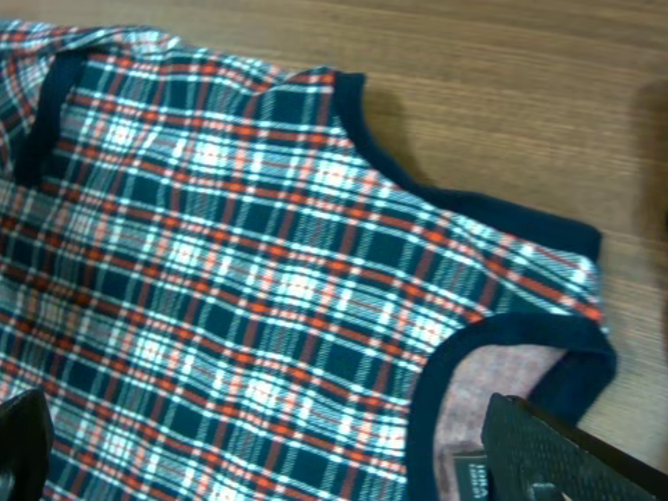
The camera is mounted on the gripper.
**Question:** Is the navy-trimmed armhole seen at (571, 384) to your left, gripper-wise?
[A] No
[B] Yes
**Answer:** [A]

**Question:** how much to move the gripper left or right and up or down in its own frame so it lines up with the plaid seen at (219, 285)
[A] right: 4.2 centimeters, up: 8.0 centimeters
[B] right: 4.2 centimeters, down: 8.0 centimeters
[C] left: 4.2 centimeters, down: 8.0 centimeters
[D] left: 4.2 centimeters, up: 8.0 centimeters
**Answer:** [C]

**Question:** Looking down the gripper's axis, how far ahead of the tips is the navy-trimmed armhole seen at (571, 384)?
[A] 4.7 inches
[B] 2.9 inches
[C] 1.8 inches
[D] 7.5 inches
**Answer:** [A]

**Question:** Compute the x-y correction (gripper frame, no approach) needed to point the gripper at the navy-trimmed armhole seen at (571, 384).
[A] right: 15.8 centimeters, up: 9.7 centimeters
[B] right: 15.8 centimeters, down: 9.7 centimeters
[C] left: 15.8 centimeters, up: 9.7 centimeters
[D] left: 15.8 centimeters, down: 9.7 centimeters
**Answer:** [B]

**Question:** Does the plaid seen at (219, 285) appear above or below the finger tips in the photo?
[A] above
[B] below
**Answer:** [A]

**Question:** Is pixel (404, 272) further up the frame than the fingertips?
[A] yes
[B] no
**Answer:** [A]

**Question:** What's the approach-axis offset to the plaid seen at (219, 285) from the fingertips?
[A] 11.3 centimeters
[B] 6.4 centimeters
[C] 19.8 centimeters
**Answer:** [C]

